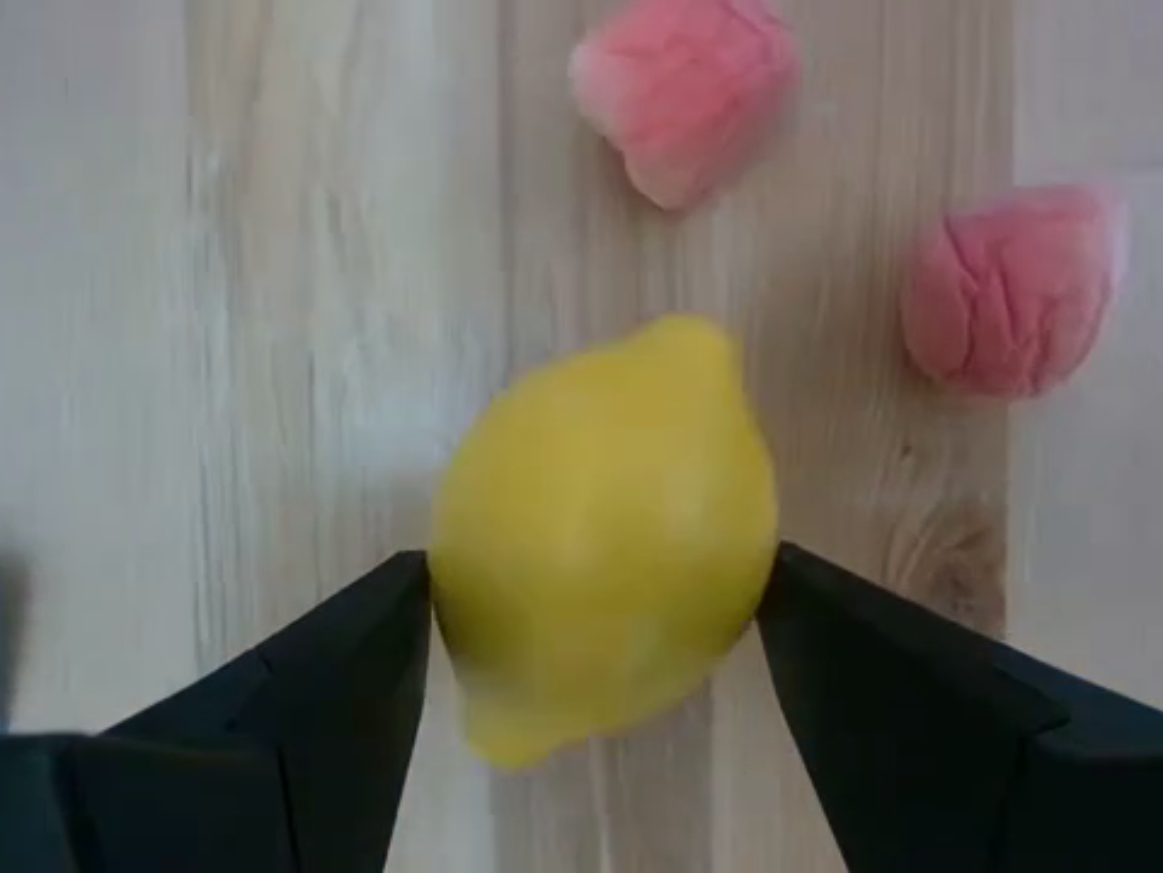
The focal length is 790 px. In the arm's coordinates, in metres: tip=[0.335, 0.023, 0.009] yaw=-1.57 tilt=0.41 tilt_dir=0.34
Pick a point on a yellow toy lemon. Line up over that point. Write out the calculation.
Yellow toy lemon: at (606, 539)
Going straight down, the gripper lands at: (588, 582)
Offset right in the image ≈ 0.003 m
Offset up in the image ≈ 0.007 m
Image right, in the arm's axes = (cos(yaw), sin(yaw)) = (cos(-1.57), sin(-1.57)) = (0.001, -1.000)
Image up, in the arm's axes = (-sin(yaw), cos(yaw)) = (1.000, 0.001)
Move = offset right × image right + offset up × image up = 0.003 × (0.001, -1.000) + 0.007 × (1.000, 0.001) = (0.007, -0.003) m
New position = tip + move = (0.335, 0.023) + (0.007, -0.003) = (0.342, 0.020) m
Length of the move = √(0.007² + (-0.003)²) = 0.008 m
Already lined up (within 0.02 m)? 0.008 < 0.02, so yes
